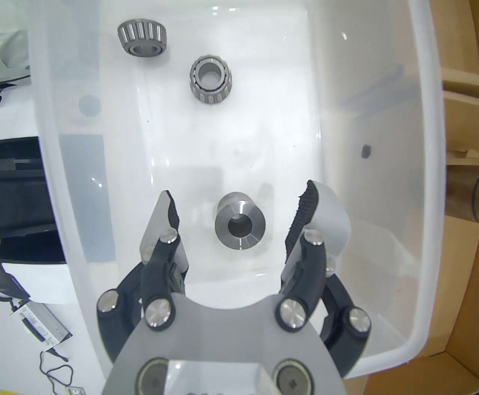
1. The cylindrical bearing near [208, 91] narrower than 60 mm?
yes
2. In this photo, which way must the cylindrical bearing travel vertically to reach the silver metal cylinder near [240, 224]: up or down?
down
